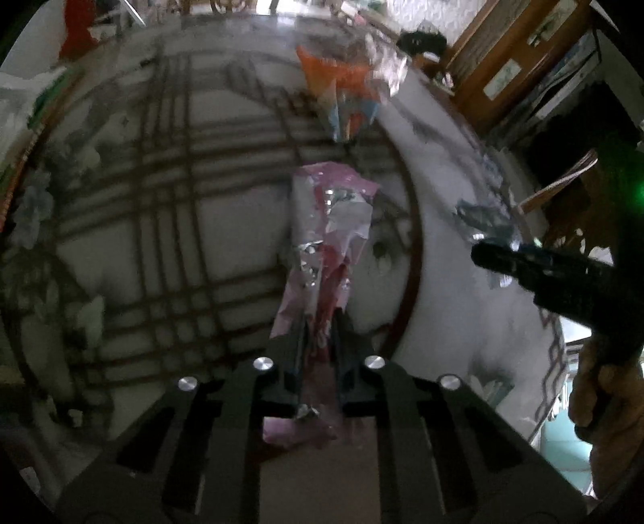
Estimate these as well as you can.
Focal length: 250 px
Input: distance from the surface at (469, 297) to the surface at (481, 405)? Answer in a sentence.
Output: The actual distance between the surface at (469, 297) and the surface at (481, 405) is close to 17.0 centimeters.
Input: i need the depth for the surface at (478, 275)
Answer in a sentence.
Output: Relative to the camera, the surface at (478, 275) sits at a depth of 21.0 centimeters.
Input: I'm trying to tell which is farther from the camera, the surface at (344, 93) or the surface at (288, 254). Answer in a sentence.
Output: Between the surface at (344, 93) and the surface at (288, 254), the greater distance from the camera belongs to the surface at (344, 93).
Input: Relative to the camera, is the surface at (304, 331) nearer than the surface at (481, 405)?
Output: Nope.
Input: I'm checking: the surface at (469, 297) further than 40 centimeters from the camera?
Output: Nope.
